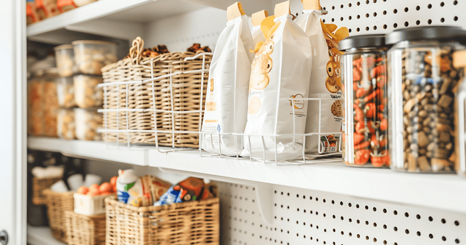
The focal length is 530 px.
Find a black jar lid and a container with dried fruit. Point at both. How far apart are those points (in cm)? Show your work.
Black jar lid: at (362, 42), depth ~ 97.9 cm
Container with dried fruit: at (365, 100), depth ~ 98.0 cm
Offset across the image ~ 10.8 cm
Depth offset = 98.0 - 97.9 = 0.1 cm
Total distance = sqrt(offset across the image**2 + depth offset**2) = sqrt(10.8**2 + 0.1**2) = 10.8 cm
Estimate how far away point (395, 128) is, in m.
0.925
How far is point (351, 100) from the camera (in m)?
0.993
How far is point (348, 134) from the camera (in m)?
1.001
